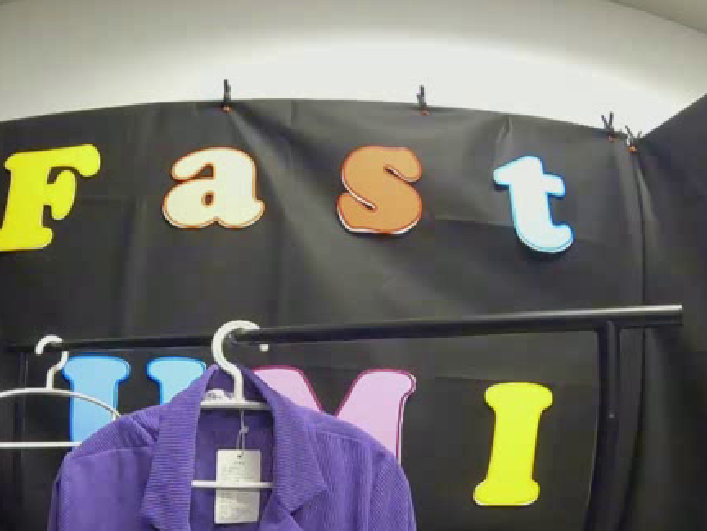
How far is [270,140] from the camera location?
1250 mm

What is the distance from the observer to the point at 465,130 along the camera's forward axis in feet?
4.44

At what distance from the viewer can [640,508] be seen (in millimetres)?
983

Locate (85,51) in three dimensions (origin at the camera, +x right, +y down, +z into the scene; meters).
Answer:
(-0.931, -0.974, 1.653)

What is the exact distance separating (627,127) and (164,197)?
1.38 metres

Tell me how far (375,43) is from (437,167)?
80.8 cm

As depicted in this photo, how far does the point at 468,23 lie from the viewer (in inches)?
73.54

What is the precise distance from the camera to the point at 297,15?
1.80 meters

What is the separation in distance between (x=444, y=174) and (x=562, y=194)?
0.33 m

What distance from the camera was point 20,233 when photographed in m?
1.05

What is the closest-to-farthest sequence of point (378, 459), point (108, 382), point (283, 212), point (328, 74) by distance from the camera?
1. point (378, 459)
2. point (108, 382)
3. point (283, 212)
4. point (328, 74)

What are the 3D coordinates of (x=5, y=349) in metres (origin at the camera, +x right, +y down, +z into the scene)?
(-0.753, 0.188, 0.944)

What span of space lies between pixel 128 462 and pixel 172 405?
0.270ft

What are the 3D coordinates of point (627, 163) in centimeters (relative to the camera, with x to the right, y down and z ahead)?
(83.0, -37.3, 138.8)

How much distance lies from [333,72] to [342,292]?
0.99m

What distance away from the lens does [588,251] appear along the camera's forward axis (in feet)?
4.11

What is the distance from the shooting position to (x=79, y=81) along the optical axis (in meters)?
1.59

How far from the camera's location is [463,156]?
131.1 cm

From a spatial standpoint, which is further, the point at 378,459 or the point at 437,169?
the point at 437,169

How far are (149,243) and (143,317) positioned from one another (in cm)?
19.2

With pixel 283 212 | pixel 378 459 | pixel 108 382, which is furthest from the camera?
pixel 283 212

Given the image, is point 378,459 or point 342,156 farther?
point 342,156
